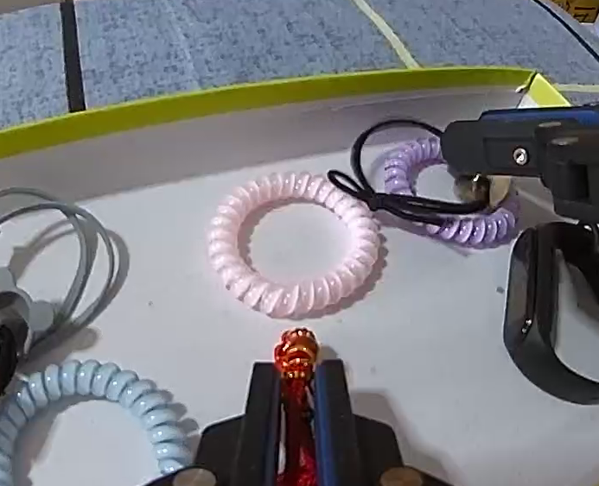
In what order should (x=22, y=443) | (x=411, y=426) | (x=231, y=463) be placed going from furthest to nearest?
(x=411, y=426), (x=22, y=443), (x=231, y=463)

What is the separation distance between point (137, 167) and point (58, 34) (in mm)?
111

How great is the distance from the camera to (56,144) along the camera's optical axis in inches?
5.85

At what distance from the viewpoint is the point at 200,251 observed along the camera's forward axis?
0.161m

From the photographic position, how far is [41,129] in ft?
0.472

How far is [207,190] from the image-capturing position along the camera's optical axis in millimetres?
176

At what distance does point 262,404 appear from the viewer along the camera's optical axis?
10.0 cm

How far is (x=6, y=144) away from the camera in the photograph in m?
0.141

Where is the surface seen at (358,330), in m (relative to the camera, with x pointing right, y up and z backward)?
(0.017, -0.025, -0.153)

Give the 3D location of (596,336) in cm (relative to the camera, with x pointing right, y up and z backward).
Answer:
(10.5, -3.3, -16.4)

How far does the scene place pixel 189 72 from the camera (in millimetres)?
214

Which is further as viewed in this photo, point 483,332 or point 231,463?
point 483,332

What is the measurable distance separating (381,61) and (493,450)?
180mm

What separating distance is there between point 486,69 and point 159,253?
145 mm

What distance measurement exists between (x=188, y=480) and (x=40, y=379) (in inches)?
2.52

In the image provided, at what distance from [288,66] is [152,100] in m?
0.089

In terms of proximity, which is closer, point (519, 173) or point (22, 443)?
point (22, 443)

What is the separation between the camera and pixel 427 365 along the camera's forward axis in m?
0.149

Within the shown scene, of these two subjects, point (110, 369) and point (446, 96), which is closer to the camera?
point (110, 369)

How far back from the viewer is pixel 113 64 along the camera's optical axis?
21.1 cm

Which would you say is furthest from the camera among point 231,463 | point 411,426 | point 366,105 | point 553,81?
point 553,81

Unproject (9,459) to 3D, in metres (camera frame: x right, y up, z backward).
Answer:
(-0.072, -0.054, -0.110)
